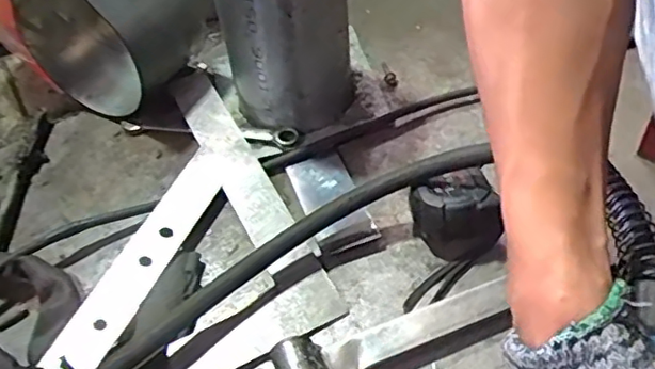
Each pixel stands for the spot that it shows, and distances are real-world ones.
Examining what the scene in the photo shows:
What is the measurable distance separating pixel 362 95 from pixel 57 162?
30.5 centimetres

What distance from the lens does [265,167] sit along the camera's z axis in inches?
22.83

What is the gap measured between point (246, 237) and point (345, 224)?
85 mm

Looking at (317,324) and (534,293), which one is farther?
(317,324)

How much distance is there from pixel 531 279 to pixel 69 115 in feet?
1.720

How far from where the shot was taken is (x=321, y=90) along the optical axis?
581 millimetres

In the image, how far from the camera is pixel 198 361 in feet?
1.522

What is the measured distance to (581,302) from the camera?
288mm

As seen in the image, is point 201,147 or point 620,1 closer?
point 620,1

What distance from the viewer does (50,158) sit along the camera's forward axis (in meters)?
0.622

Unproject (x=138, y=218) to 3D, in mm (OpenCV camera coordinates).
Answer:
(-165, 29, 553)

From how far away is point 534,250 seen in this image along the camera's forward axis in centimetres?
29.7

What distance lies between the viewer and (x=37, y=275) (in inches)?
19.98

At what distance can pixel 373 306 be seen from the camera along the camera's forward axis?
0.491 meters

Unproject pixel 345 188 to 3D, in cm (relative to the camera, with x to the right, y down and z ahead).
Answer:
(1.5, 0.3, 55.1)

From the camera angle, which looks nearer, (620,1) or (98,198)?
(620,1)

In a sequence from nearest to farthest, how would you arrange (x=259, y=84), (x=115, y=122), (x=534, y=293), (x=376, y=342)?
(x=534, y=293), (x=376, y=342), (x=259, y=84), (x=115, y=122)

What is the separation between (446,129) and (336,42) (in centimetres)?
13.5

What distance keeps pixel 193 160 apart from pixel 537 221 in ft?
1.192

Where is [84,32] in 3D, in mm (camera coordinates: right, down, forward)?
(-252, -158, 658)

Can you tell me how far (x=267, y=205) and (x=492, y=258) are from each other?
193mm

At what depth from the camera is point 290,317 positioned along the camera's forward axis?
0.487 metres

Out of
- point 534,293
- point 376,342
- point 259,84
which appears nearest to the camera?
point 534,293
